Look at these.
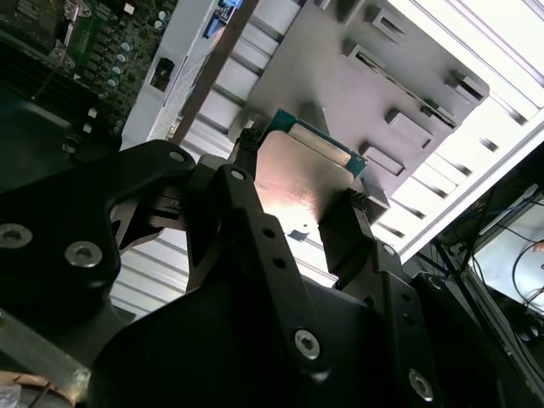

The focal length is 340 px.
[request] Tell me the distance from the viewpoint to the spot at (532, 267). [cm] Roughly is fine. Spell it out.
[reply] one hundred forty-four centimetres
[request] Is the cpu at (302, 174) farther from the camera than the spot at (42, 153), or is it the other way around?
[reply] the spot at (42, 153)
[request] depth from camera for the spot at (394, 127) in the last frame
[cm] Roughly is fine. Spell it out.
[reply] thirty-seven centimetres
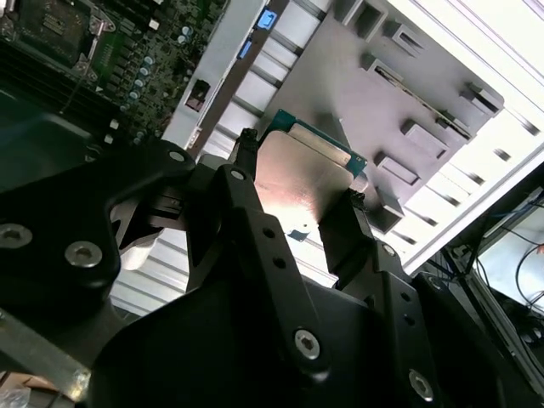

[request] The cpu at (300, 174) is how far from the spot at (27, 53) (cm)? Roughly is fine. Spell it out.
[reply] thirty-five centimetres
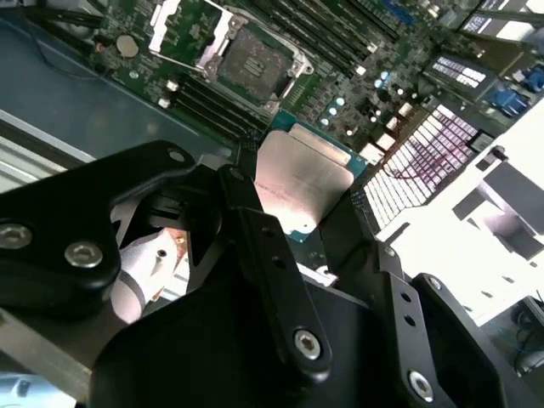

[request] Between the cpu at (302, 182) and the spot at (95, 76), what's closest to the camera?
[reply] the cpu at (302, 182)
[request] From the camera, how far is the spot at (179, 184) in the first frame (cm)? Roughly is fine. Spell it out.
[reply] ten centimetres
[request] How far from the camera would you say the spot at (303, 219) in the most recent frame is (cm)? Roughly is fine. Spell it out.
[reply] sixteen centimetres
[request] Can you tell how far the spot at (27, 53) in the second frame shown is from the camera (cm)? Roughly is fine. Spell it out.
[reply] thirty-four centimetres
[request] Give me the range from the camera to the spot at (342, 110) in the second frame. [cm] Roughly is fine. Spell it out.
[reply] thirty-eight centimetres
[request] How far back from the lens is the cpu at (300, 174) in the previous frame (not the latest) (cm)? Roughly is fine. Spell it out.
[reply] fourteen centimetres
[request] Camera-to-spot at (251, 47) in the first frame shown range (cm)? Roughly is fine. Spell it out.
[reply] thirty-five centimetres
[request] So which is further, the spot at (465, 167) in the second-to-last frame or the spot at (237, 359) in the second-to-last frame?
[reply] the spot at (465, 167) in the second-to-last frame
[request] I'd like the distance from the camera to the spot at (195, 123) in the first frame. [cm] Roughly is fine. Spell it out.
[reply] forty centimetres
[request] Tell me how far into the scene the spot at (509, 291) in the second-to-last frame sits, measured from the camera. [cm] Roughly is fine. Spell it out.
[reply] one hundred fifty-three centimetres
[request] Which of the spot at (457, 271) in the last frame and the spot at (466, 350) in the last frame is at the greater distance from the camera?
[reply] the spot at (457, 271) in the last frame
